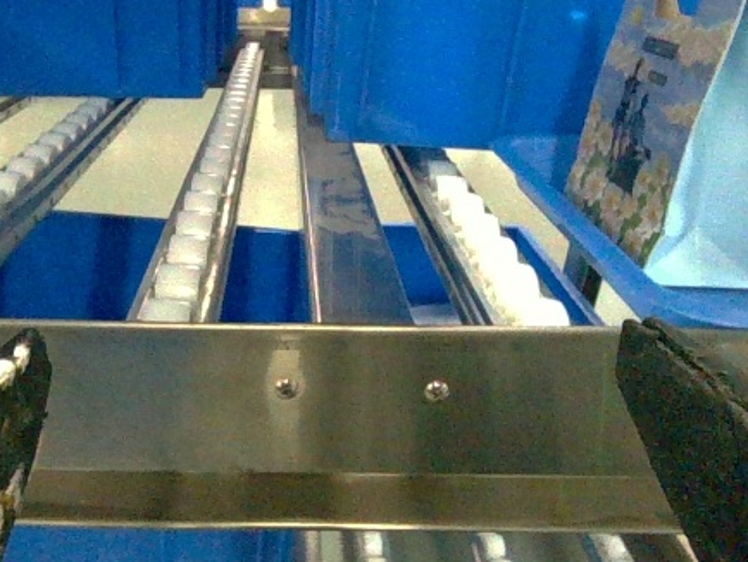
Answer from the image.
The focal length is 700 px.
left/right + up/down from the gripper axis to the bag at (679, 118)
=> 17 cm to the right; 6 cm down
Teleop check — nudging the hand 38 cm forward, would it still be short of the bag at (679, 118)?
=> no
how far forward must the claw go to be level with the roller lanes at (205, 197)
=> ~32 cm
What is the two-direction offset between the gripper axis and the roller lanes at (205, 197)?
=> 6 cm to the left; 17 cm down
